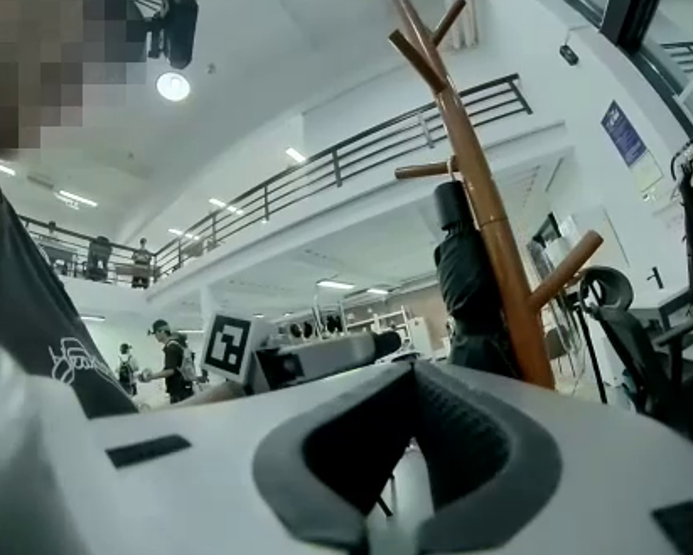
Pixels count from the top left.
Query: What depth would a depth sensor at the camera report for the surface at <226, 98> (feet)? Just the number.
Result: 13.0
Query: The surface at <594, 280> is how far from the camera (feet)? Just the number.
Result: 1.9
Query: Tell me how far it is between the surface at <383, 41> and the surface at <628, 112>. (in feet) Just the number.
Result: 12.5
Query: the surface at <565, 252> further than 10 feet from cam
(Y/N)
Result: N
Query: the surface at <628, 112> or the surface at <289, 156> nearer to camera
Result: surface at <628, 112>
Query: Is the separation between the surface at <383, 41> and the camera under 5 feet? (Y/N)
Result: N
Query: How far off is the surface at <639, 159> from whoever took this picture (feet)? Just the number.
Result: 2.7
